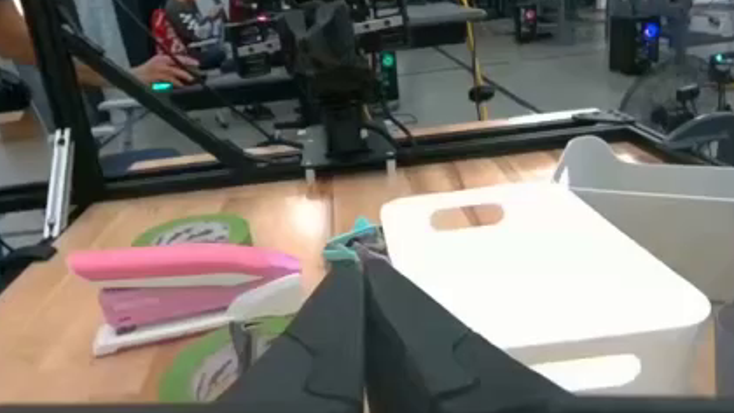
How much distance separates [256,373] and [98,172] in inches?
30.36

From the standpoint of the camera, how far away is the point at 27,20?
0.65 meters

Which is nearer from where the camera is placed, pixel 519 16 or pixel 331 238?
pixel 331 238

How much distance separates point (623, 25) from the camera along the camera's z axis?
4662mm

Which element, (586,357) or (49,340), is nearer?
(586,357)

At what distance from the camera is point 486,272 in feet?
1.11

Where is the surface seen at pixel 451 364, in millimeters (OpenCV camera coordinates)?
(10, 18, 67)

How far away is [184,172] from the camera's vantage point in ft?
2.63

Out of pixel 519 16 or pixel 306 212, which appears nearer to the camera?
pixel 306 212

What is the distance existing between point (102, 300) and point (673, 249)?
41.0 centimetres

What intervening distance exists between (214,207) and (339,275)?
0.62 metres

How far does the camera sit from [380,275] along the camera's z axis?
9.9 cm

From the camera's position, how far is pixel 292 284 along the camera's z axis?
1.451ft

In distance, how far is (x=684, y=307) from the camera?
291mm

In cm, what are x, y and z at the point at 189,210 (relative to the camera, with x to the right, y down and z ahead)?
(-22.2, 0.5, 68.9)

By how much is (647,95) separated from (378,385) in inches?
115.12

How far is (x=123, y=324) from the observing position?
16.41 inches

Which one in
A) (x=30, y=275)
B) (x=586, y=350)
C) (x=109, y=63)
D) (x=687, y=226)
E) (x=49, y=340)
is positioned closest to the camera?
(x=586, y=350)

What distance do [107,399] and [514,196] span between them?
32.5 centimetres

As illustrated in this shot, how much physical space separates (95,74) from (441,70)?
13.592 feet

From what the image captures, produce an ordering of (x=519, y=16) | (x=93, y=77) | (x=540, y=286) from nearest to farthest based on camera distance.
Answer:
(x=540, y=286) → (x=93, y=77) → (x=519, y=16)

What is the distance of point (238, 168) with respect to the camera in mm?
753

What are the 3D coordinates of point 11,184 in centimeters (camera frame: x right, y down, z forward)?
(-53.4, -3.2, 79.7)
